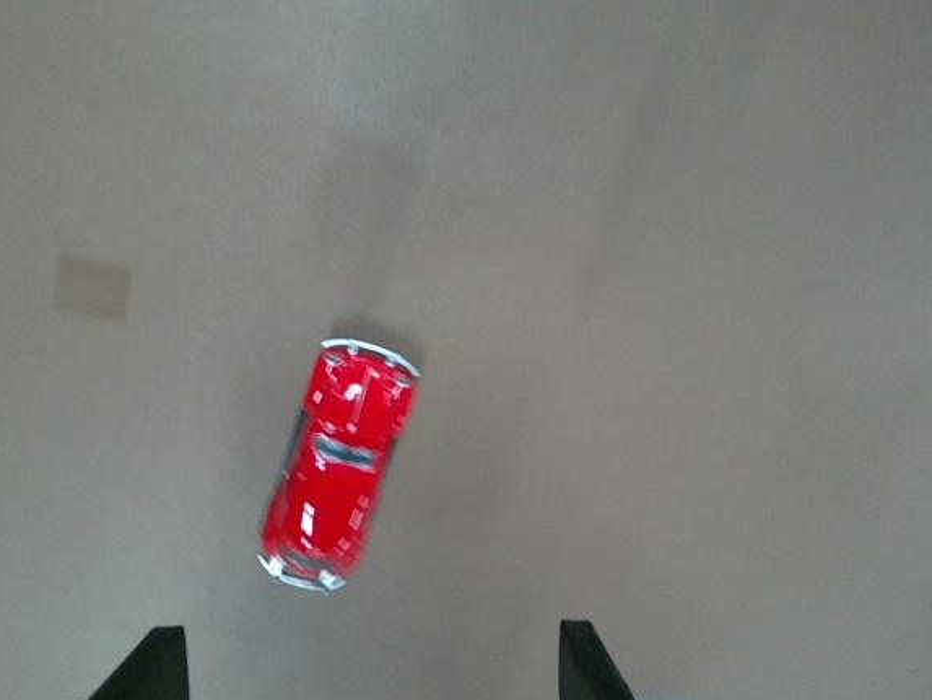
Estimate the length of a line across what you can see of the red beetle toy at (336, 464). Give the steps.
Real size ~ 11.6 cm
Opposite edges: (298, 586), (375, 345)
Size in the image = sqrt((375 - 298)**2 + (586 - 345)**2) = 253 px
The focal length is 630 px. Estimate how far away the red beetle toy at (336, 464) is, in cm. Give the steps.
Depth = focal length * real size / size in the image = 630 * 11.6 / 253 = 28.9 cm
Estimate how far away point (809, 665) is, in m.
0.343
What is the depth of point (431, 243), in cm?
27.2
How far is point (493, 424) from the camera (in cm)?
29.4
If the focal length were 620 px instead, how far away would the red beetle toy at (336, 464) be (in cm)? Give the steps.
Depth = focal length * real size / size in the image = 620 * 11.6 / 253 = 28.4 cm
